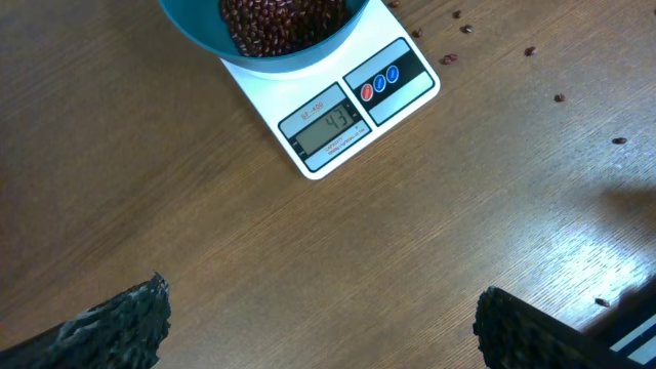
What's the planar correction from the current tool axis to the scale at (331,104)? 0.3 centimeters to the right, 0.5 centimeters up
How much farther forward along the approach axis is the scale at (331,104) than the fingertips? around 23.4 centimeters
